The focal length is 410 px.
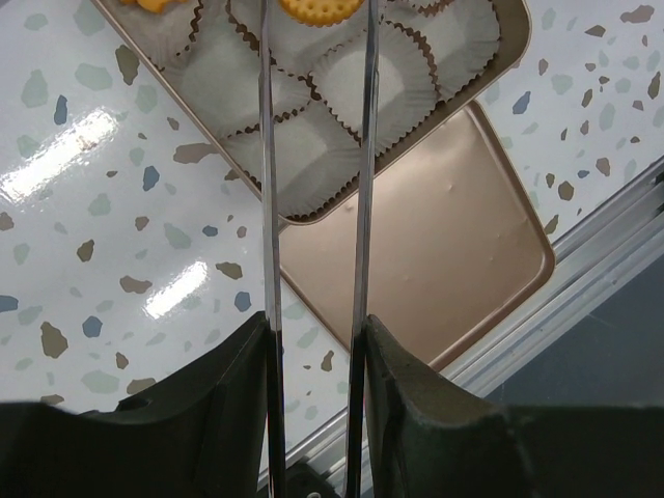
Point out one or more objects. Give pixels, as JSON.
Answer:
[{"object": "round orange cookie", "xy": [323, 9]}]

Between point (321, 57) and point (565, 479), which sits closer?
point (565, 479)

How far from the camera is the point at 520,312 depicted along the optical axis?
14.27 inches

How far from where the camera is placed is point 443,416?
0.204 ft

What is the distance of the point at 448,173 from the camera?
0.996 feet

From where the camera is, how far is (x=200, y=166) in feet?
0.845

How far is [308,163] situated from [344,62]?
2.64 inches

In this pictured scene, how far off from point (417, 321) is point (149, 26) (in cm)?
27.3

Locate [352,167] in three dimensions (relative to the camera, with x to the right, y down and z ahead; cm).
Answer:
(0.9, -5.4, 25.6)

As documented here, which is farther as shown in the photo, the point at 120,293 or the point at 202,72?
the point at 120,293

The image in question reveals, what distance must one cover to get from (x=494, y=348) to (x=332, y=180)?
0.224 m

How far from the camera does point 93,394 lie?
0.284 metres

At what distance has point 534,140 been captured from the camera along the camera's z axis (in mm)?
318

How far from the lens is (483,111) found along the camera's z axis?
29.0 cm

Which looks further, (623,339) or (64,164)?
(623,339)

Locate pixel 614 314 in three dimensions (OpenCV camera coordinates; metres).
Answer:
(0.274, 0.062, 0.397)

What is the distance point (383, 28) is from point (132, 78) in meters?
0.150

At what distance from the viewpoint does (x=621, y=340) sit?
0.412 m
